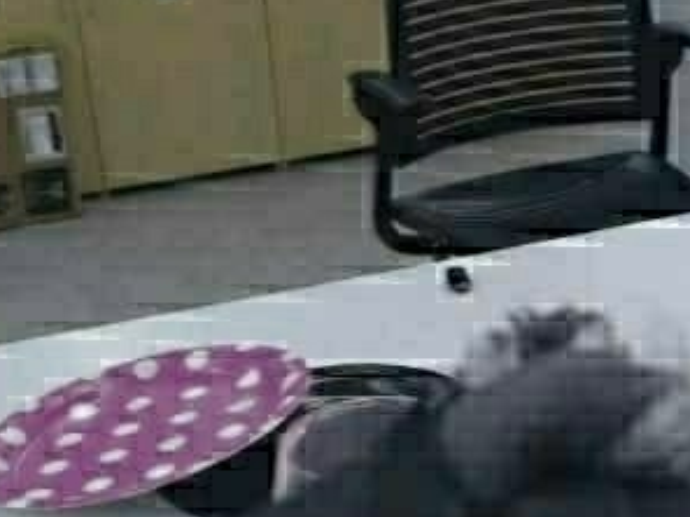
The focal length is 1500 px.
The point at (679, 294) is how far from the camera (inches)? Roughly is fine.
roughly 44 inches
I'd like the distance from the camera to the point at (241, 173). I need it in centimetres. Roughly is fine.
roughly 441 centimetres
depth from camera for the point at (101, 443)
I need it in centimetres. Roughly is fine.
roughly 97 centimetres
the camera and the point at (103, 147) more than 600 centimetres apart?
nope
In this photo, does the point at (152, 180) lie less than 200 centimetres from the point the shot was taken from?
nope
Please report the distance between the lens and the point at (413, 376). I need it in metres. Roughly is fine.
roughly 1.02 metres
